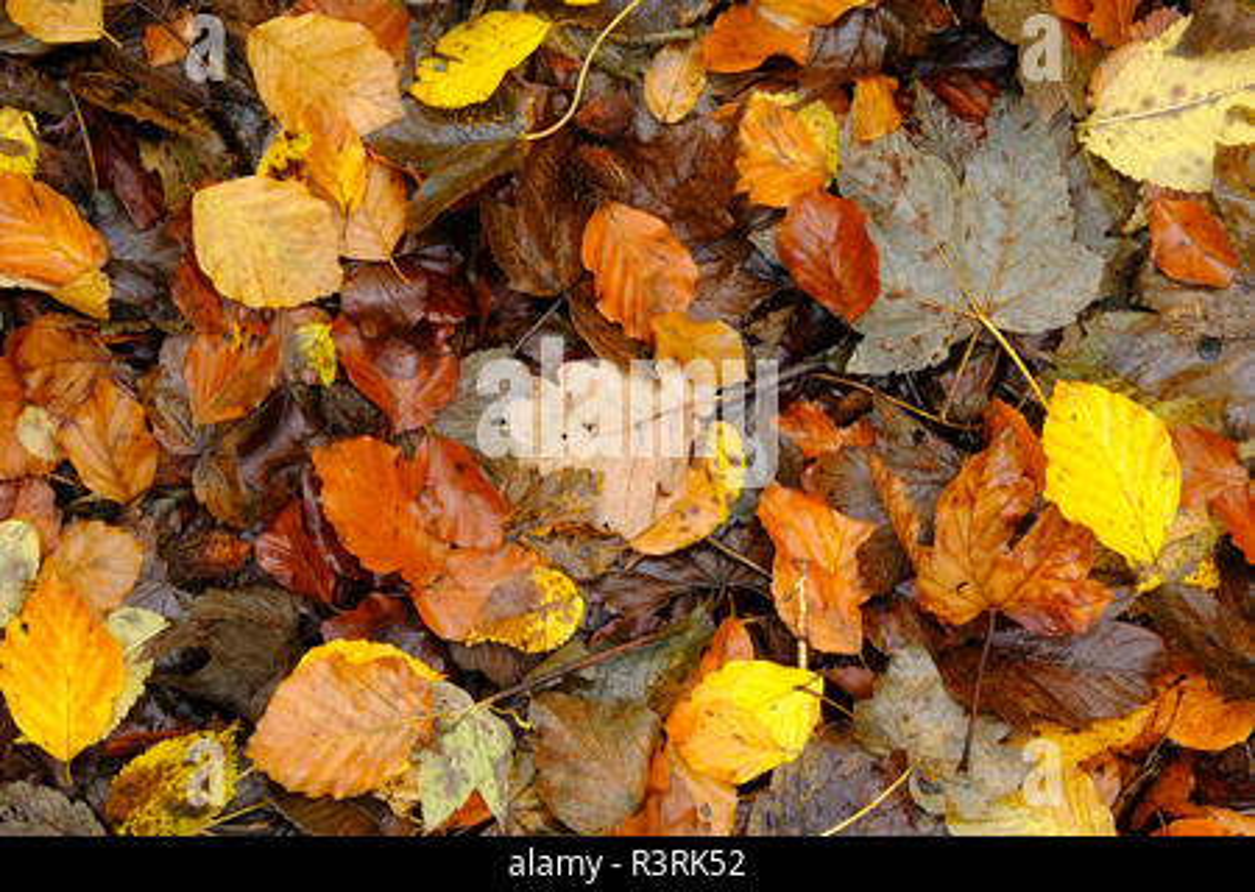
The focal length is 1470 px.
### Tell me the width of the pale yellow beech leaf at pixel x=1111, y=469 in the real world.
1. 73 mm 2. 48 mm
2.

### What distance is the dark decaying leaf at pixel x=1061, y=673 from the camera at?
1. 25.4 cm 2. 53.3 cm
2.

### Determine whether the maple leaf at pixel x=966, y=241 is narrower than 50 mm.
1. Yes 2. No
2.

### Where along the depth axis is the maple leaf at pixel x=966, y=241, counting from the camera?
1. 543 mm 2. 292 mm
1.

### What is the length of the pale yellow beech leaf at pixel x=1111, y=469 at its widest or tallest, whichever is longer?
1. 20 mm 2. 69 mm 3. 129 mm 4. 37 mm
2.

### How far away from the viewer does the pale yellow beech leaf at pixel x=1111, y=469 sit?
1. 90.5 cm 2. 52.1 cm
2.

